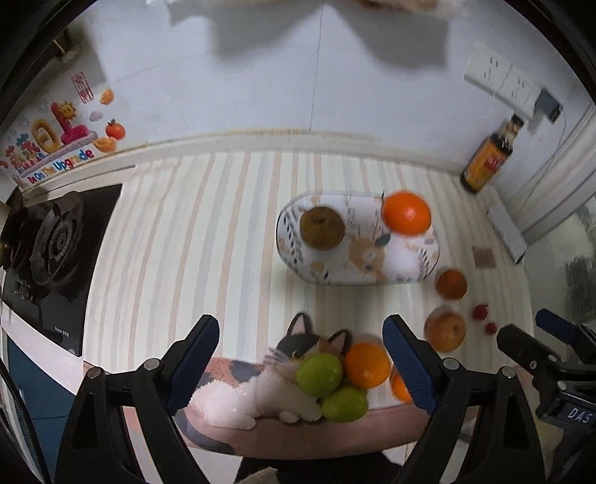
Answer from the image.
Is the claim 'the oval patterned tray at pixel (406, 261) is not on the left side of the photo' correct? yes
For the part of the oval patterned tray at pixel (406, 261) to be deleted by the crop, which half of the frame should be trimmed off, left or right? right
